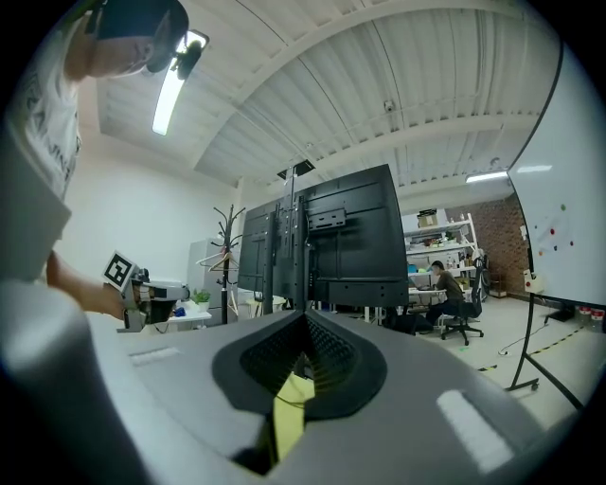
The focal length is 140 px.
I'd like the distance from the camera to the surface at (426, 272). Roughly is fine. Approximately 214 cm.
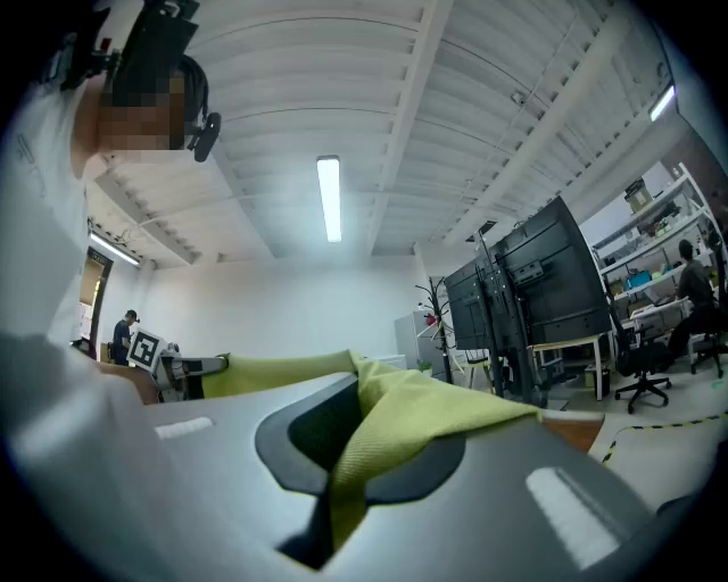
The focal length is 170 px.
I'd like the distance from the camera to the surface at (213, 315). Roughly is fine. Approximately 234 cm.
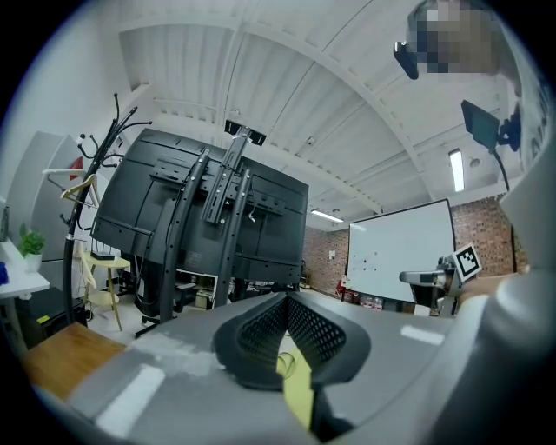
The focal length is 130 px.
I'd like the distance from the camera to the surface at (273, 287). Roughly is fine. Approximately 257 cm.
